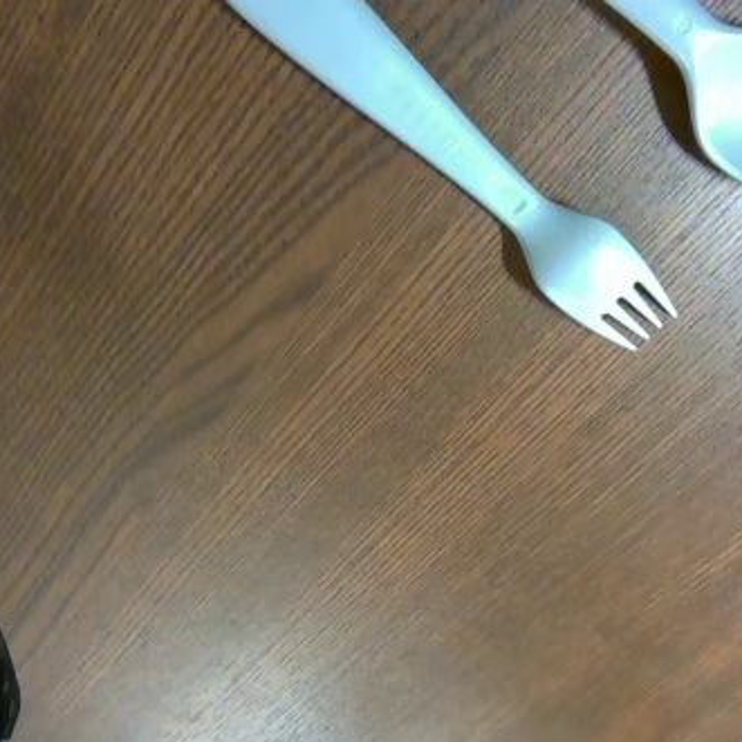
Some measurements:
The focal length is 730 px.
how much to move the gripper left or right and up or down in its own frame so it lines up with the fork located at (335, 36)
0.8 centimeters to the left; 7.9 centimeters up
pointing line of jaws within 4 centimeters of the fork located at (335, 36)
No
